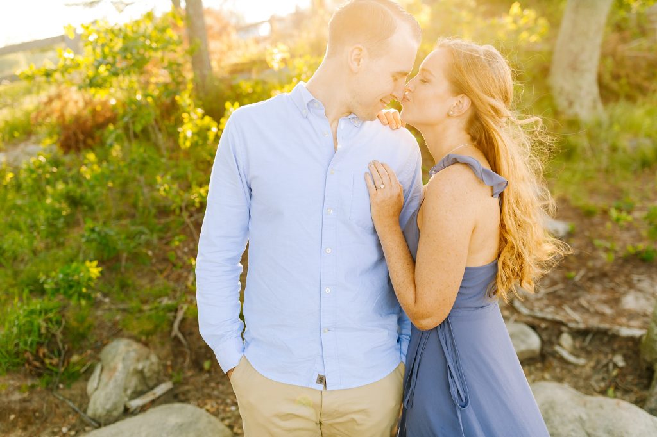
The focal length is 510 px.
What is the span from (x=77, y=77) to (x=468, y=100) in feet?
28.9

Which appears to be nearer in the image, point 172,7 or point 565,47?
point 172,7

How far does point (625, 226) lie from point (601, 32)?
4.62 metres

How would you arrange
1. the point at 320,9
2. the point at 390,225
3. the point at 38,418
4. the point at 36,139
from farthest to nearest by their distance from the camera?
the point at 320,9, the point at 36,139, the point at 38,418, the point at 390,225

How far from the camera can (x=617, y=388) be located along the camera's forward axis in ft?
12.3

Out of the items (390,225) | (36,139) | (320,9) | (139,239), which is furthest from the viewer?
(320,9)

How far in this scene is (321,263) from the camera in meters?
2.04

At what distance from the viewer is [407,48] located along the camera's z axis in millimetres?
2096

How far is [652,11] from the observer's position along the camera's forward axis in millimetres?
12227

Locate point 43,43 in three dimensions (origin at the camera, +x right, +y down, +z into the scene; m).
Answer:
(-5.45, -3.35, 9.69)

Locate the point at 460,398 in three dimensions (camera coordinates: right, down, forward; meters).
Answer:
(0.54, 0.73, 2.06)

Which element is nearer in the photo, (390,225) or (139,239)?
(390,225)

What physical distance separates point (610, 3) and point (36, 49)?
10.7m

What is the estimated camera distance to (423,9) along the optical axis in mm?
6352

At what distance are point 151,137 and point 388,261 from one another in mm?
4851

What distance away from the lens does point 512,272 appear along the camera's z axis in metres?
2.15

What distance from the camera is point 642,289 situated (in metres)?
4.79

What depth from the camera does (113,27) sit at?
4.52 meters

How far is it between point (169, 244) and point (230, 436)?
7.37 ft

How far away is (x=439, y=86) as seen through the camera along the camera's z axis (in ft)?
7.06

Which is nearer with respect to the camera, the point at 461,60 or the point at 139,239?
the point at 461,60

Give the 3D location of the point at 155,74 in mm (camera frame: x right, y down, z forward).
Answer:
(-2124, -1769, 6211)

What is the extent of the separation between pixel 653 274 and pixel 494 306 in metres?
3.71
